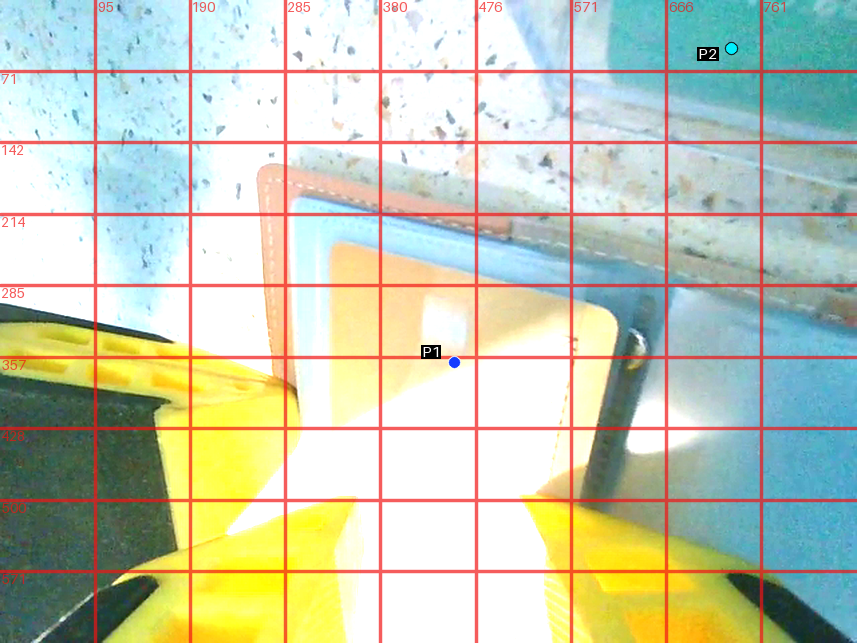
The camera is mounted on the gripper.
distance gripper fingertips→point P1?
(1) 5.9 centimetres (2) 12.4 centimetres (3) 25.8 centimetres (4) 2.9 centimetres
4
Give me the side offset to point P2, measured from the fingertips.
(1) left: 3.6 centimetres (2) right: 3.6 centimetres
2
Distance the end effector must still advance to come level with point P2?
0.6 centimetres
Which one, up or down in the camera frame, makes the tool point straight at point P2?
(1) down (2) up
2
